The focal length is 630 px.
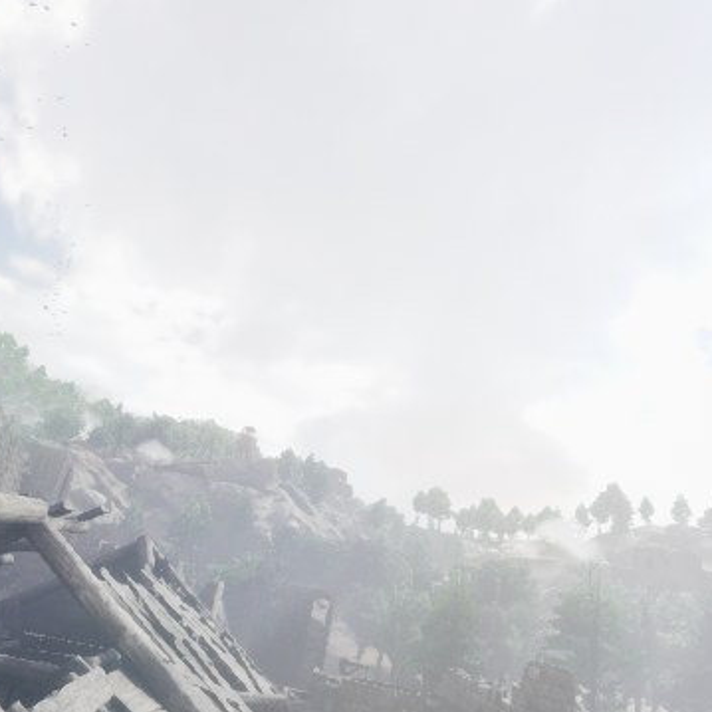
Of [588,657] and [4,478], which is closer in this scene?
[4,478]

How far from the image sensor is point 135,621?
11.4 metres

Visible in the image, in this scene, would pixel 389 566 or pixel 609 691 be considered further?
pixel 389 566

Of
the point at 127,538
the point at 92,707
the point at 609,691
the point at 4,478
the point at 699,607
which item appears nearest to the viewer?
the point at 92,707

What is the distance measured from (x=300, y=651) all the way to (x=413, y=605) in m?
24.3

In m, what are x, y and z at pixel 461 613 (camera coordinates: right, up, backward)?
(5.87, -14.86, -37.39)

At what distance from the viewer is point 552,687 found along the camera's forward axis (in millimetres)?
18123

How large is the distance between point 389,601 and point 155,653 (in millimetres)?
52761

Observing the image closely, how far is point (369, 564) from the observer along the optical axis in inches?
3073

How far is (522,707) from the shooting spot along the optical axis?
18.2 meters

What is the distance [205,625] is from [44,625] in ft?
17.2

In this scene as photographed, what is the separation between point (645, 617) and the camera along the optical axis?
59291 mm

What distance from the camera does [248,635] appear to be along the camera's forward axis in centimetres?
4304

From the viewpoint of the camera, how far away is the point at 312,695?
25.2 metres

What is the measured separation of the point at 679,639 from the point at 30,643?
49.8 metres

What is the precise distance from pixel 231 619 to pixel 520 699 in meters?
29.9

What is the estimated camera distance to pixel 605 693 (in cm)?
3962

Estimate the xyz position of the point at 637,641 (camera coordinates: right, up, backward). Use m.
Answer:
(25.36, -26.08, -60.28)

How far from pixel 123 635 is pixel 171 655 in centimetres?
163

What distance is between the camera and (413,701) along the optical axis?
25.3m

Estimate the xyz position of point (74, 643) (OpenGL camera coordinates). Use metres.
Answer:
(-8.20, -8.35, -18.22)

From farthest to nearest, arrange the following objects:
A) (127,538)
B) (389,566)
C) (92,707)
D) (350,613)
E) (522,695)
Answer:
1. (389,566)
2. (350,613)
3. (127,538)
4. (522,695)
5. (92,707)

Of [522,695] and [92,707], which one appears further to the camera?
[522,695]
